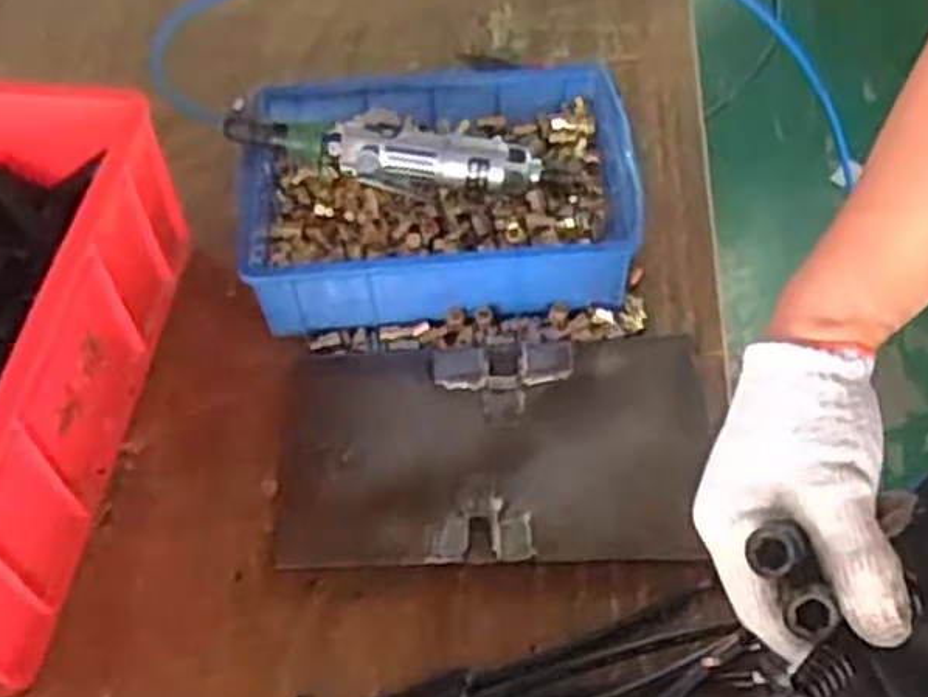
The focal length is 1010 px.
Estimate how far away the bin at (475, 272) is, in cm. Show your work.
Edge pixels: (237, 216), (642, 178)
True size ≈ 31.7 cm
Size in pixels = √((642 − 237)² + (216 − 178)²) = 407 px
Depth = focal length × true size ÷ size in pixels = 1010 × 31.7 ÷ 407 = 78.7 cm
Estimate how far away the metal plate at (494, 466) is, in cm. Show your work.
Edge pixels: (282, 452), (711, 444)
True size ≈ 29.9 cm
Size in pixels = √((711 − 282)² + (452 − 444)²) = 429 px
Depth = focal length × true size ÷ size in pixels = 1010 × 29.9 ÷ 429 = 70.4 cm
